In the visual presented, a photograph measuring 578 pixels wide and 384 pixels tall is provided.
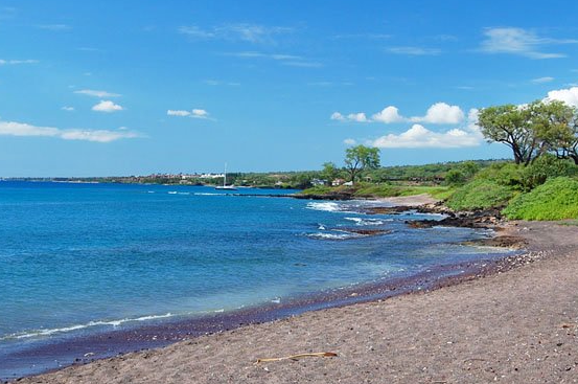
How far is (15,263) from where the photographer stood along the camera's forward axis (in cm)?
2711

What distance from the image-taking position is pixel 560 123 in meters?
60.7

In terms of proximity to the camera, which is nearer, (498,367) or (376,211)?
(498,367)

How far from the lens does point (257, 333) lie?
12.7 meters

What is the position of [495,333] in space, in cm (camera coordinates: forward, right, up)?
(1050, 386, -263)

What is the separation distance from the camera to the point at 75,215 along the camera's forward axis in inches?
2704

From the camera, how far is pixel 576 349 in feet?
29.6

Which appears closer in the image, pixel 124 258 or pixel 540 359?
pixel 540 359

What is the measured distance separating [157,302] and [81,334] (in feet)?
12.9

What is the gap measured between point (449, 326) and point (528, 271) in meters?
9.51

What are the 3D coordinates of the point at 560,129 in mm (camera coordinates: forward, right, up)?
(59669, 28758, 6618)

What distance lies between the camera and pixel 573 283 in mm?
15567

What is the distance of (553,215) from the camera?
4389cm

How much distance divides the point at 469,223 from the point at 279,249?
20190 millimetres

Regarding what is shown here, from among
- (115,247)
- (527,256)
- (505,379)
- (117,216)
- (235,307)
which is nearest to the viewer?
(505,379)

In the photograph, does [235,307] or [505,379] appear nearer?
[505,379]

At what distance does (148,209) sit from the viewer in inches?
3102

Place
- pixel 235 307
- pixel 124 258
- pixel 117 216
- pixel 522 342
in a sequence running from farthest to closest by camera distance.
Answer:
pixel 117 216 > pixel 124 258 > pixel 235 307 > pixel 522 342

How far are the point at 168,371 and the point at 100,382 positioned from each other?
110 cm

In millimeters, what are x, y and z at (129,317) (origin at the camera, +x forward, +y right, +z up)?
(15975, -4384, -3458)

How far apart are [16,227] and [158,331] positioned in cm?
3979

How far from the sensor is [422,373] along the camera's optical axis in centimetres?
856

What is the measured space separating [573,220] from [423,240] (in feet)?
43.3
